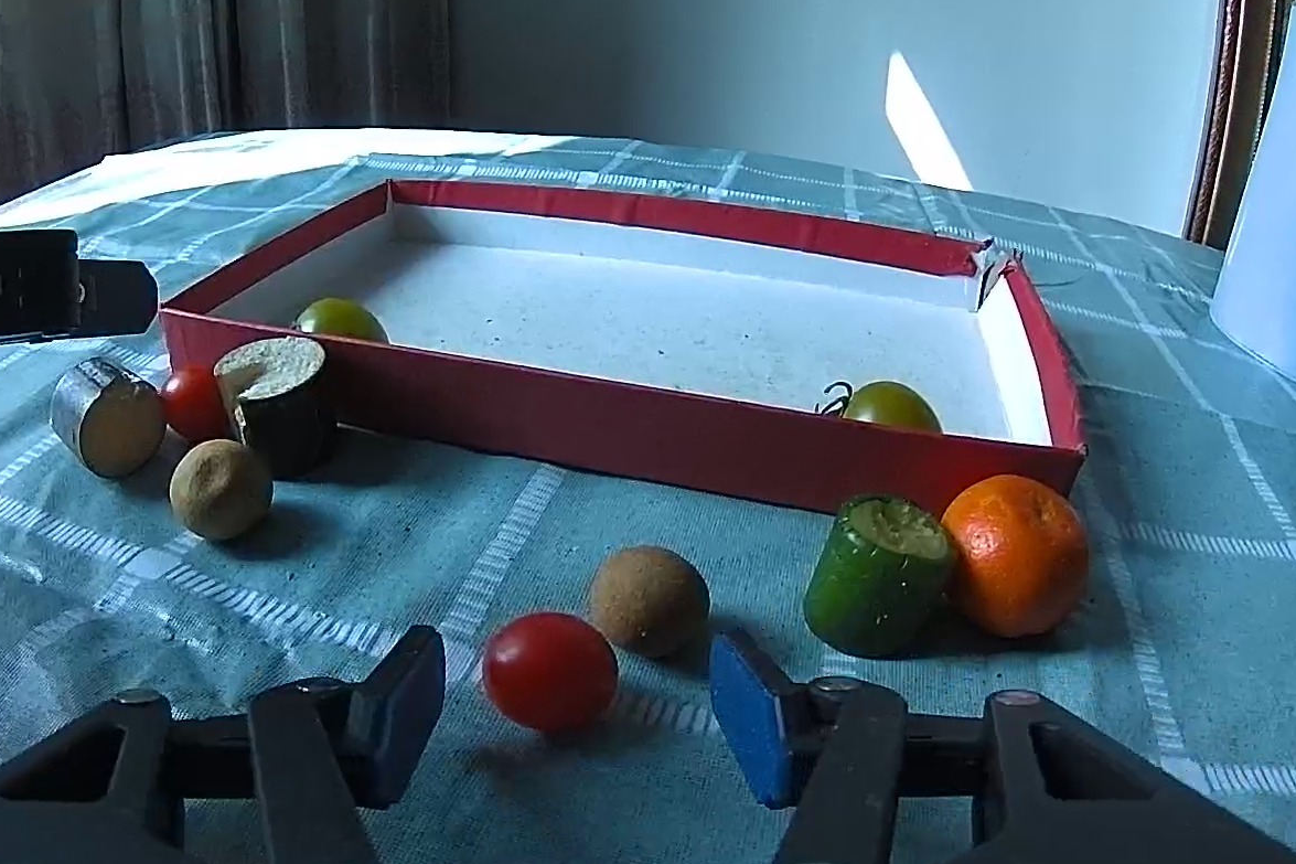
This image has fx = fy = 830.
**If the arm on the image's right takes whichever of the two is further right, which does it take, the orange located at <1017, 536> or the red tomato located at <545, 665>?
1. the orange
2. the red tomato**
1. the orange

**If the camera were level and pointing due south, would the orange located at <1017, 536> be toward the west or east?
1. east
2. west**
2. west

